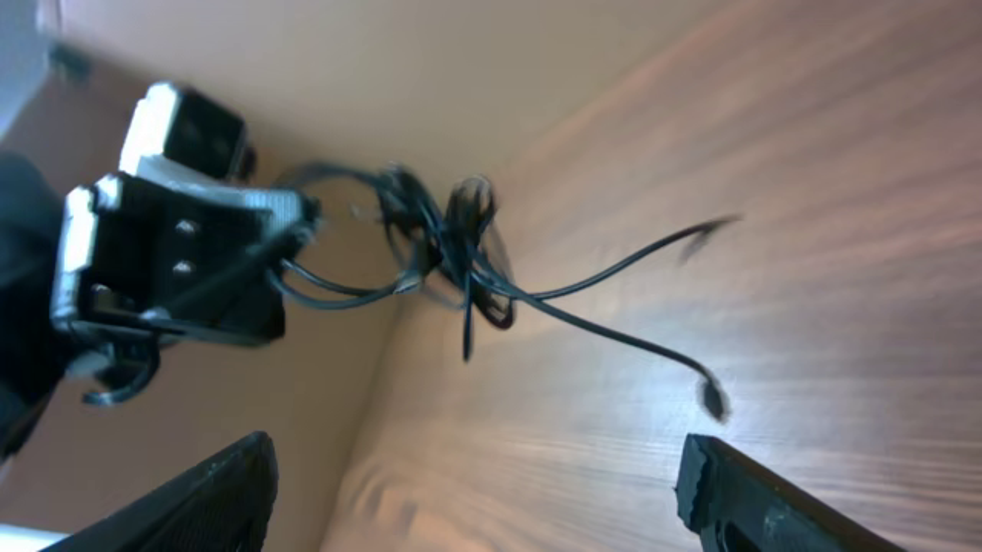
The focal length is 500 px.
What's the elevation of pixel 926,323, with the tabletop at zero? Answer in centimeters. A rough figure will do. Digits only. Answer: 0
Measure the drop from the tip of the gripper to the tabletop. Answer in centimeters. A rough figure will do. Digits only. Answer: 29
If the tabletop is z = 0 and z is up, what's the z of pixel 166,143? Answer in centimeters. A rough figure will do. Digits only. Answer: 40
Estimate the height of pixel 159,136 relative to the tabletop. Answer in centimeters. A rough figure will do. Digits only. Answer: 40
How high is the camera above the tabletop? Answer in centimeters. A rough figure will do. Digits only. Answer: 35
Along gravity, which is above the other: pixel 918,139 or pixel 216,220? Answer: pixel 216,220
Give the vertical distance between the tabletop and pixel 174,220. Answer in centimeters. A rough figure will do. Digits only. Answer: 38
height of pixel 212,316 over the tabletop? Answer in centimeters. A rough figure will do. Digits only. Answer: 34
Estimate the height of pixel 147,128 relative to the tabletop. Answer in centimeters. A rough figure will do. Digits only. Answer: 41
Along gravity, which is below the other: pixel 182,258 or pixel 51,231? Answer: pixel 182,258
